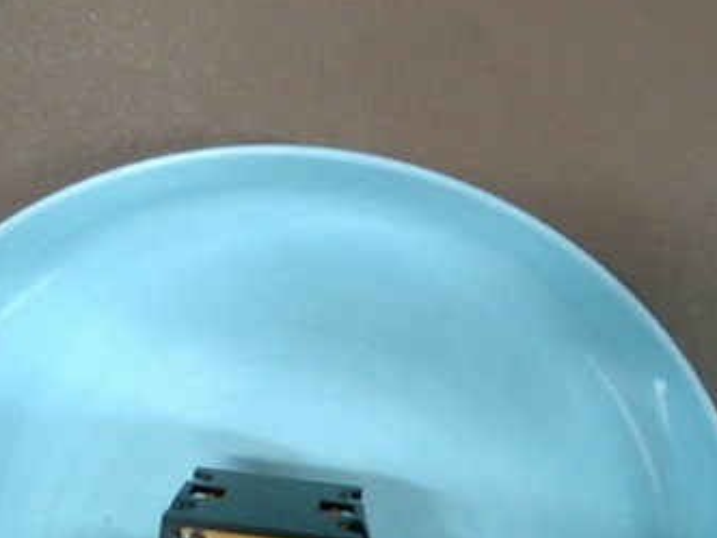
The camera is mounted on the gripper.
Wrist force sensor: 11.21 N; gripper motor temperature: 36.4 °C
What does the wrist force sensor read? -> 11.21 N
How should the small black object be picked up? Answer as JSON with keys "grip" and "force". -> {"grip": "pinch opposite sides", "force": "gentle"}
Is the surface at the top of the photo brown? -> Yes, the surface there is brown.
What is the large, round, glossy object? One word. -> Plate
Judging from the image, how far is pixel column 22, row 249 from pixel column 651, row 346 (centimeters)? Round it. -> About 12 cm.
